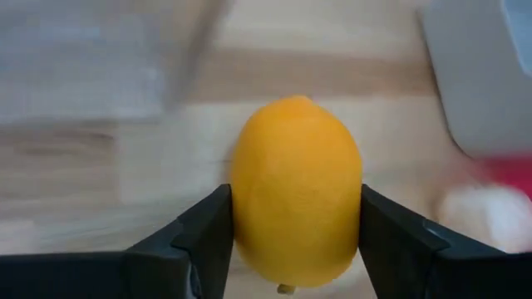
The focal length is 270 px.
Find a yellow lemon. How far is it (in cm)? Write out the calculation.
Position in the image: (296, 167)
Edge pixels: (233, 194), (360, 194)
Apparent size = 360 − 233 = 127 px
Actual size ≈ 4.4 cm
Depth = focal length × actual size ÷ apparent size = 270 × 4.4 ÷ 127 = 9.4 cm
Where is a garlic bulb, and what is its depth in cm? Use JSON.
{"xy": [485, 212], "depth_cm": 13.4}
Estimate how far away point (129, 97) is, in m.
0.117
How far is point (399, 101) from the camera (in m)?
0.169
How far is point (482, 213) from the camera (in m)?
0.135
